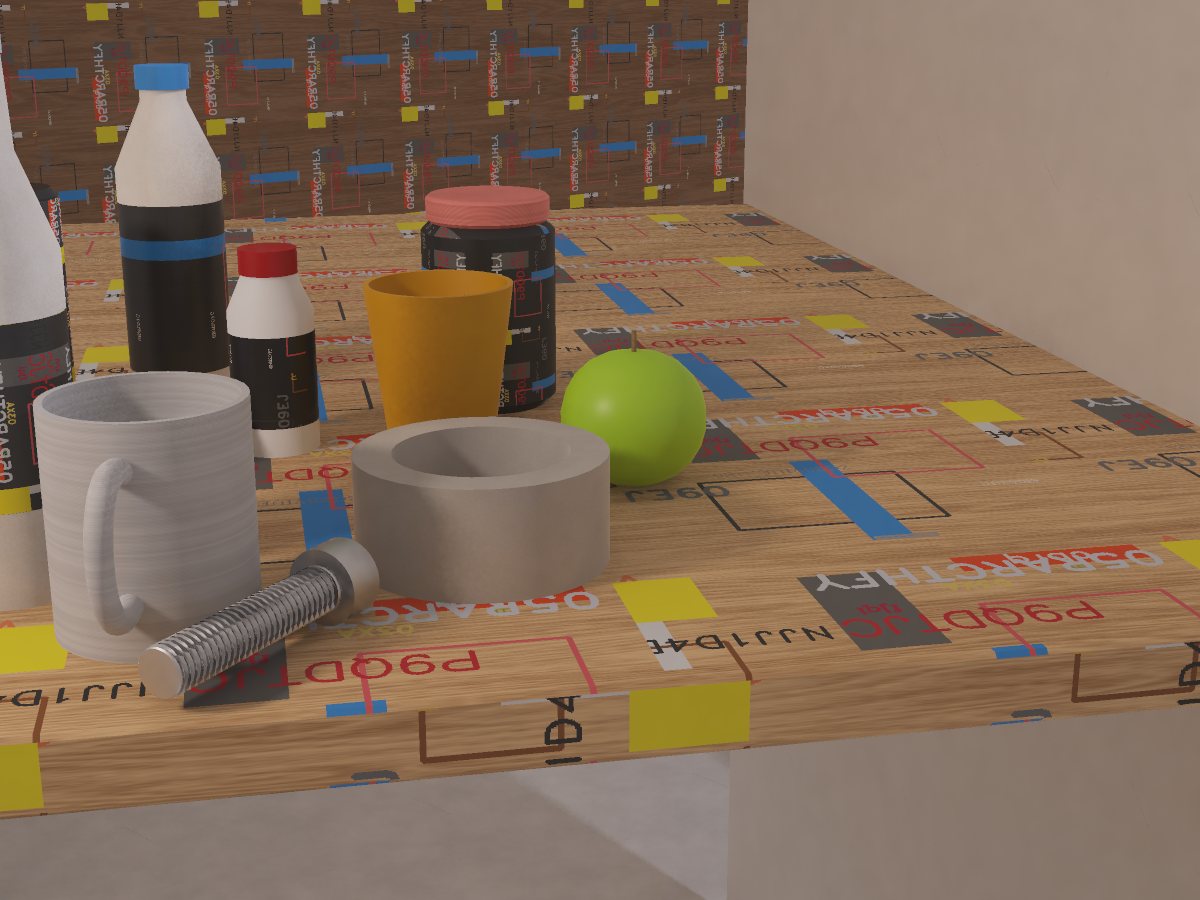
### What's the camera's distance to the spot at column 1107, row 416?
[1] 4121 mm
[2] 1985 mm
[3] 956 mm
3

### I'd like to know which is nearer the camera: the spot at column 891, row 773 or the bolt at column 265, row 617.
[1] the spot at column 891, row 773
[2] the bolt at column 265, row 617
2

### Tell me if the mug at column 155, row 504 is nearer to the camera than 770 mm.
[1] Yes
[2] No
1

### Which is nearest the camera out of the spot at column 1057, row 840 and the cup at column 438, row 342?
[1] the cup at column 438, row 342
[2] the spot at column 1057, row 840
1

### Need to know the nearer one: the spot at column 141, row 858 or the spot at column 15, row 199.
[1] the spot at column 15, row 199
[2] the spot at column 141, row 858
1

